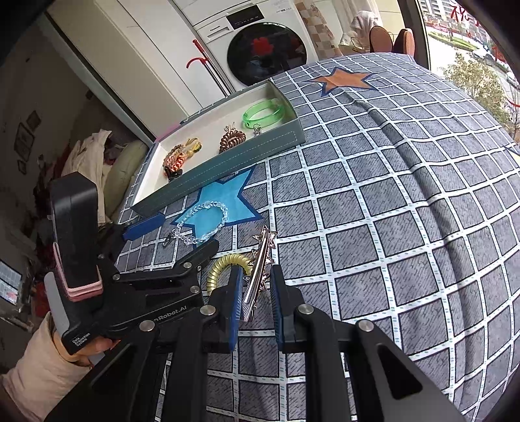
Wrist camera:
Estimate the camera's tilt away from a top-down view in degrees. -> ~42°
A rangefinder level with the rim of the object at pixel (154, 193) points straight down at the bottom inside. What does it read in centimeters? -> ~3.0 cm
